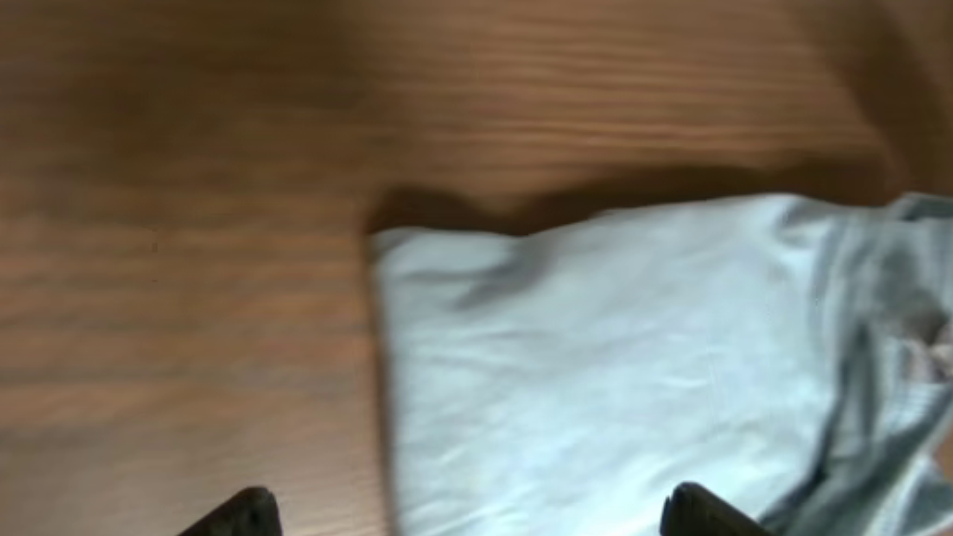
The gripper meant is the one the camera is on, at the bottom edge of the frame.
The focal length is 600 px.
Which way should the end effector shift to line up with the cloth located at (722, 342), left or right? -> right
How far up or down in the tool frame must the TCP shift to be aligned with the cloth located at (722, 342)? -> 5.9 cm down
